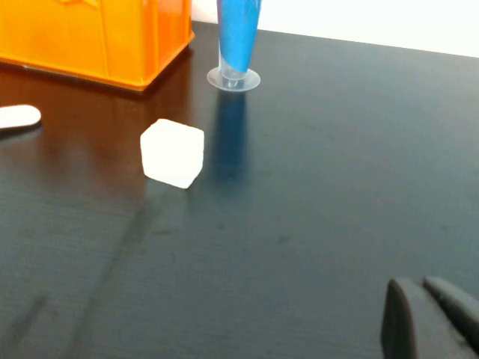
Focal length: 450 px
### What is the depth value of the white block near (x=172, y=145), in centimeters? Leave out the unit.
31.7

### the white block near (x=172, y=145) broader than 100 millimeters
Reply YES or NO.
NO

